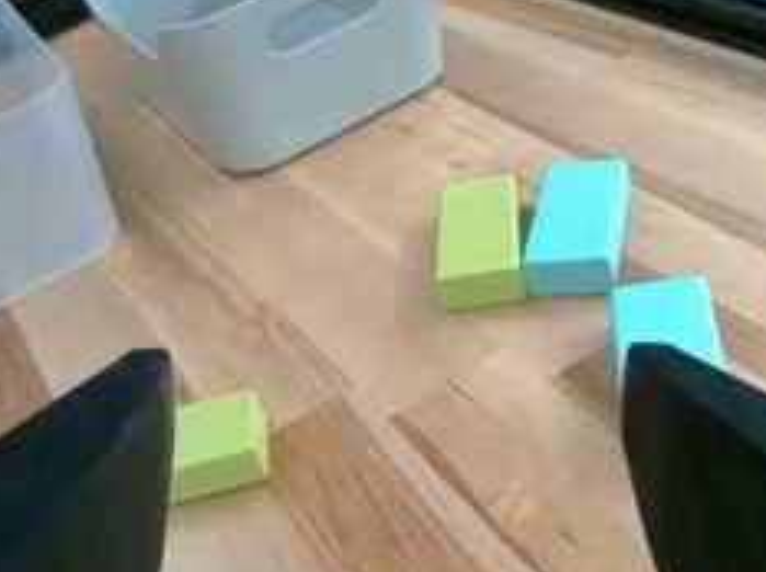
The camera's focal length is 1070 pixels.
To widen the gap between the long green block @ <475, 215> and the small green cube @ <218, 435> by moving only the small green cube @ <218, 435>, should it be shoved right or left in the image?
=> left
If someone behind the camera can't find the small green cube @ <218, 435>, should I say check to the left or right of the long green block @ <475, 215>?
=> left
